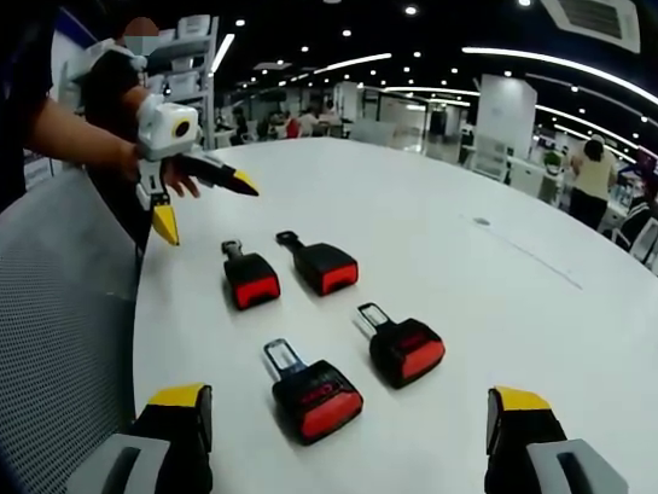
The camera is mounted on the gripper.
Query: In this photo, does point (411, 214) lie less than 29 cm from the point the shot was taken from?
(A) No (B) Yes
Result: (A) No
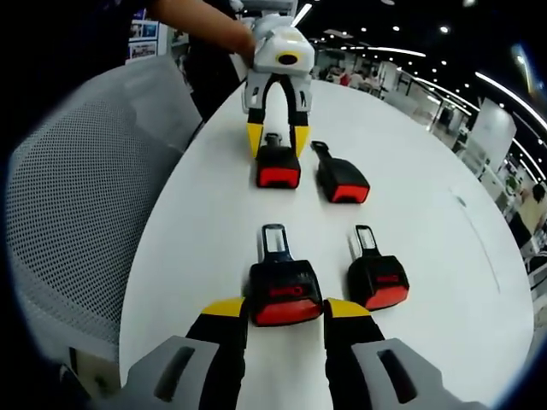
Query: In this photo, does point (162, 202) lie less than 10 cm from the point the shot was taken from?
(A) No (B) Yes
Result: (A) No
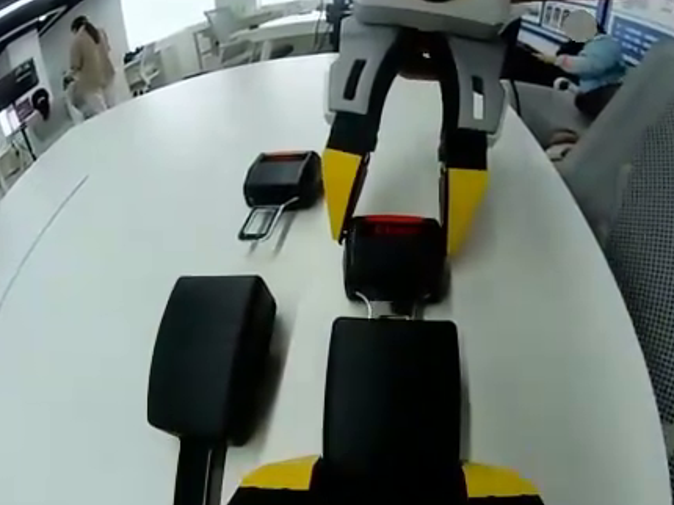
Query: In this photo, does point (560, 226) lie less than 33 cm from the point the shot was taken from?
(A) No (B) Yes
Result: (B) Yes
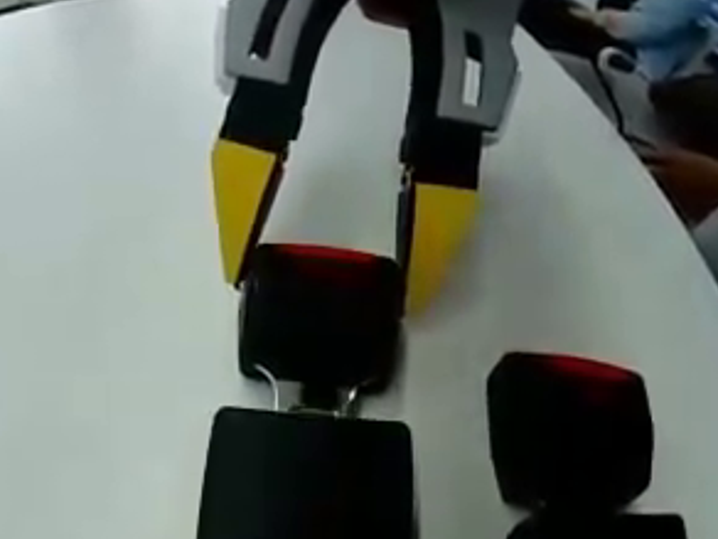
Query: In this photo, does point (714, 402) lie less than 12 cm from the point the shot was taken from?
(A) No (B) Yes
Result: (A) No
